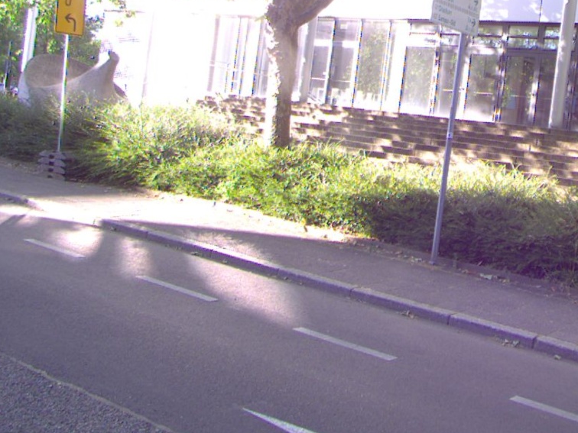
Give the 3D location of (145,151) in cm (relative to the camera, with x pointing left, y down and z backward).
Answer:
(230, -106, -1311)

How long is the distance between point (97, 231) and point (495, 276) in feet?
16.4

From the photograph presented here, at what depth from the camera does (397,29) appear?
86.2 ft

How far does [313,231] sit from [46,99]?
8.30 metres

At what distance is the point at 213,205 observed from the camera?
472 inches

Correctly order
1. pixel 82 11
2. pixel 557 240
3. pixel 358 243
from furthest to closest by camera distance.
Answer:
1. pixel 82 11
2. pixel 358 243
3. pixel 557 240

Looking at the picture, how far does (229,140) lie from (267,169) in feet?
7.85

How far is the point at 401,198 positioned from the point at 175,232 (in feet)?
9.67

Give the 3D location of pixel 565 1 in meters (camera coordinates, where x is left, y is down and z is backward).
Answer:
(-6.63, -5.00, -17.08)

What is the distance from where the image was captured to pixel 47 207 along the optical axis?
11295mm

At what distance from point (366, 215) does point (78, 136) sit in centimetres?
661

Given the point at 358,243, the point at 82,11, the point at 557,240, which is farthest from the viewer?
the point at 82,11

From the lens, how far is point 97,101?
55.7 ft

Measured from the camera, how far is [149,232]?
9918 millimetres

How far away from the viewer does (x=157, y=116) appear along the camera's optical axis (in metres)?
14.2

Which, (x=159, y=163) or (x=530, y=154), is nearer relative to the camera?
(x=159, y=163)

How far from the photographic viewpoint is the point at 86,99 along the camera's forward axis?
16.9 meters

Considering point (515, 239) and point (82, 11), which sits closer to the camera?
point (515, 239)

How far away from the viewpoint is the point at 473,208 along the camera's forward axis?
9469mm

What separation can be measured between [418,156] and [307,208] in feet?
24.1

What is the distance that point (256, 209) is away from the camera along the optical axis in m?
11.6

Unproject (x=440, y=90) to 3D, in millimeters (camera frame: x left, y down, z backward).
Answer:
(-5435, -4331, -26454)
